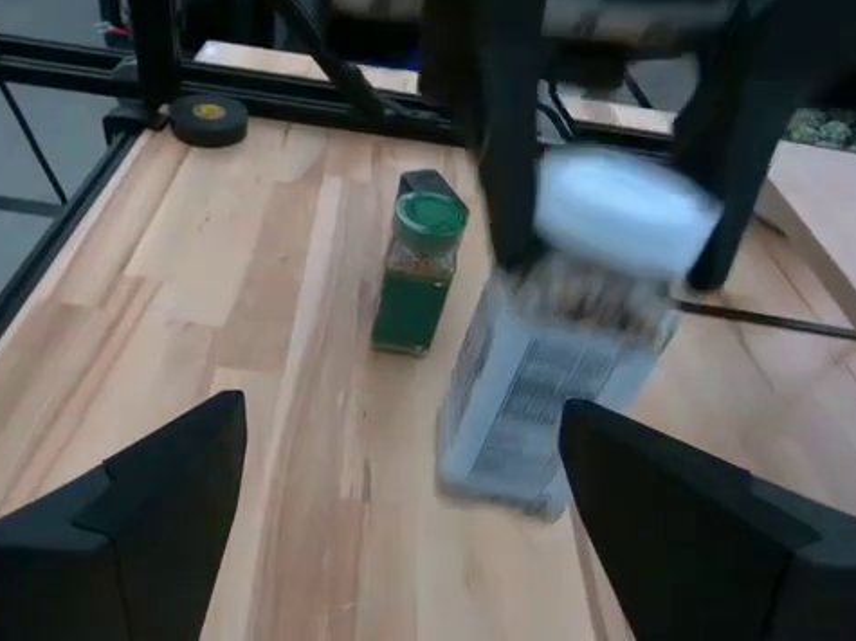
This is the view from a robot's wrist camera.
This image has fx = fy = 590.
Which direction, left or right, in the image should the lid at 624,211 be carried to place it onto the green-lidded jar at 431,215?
left
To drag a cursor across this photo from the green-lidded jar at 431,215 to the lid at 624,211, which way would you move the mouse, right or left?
right
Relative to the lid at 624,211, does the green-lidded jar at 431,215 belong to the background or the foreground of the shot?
the background
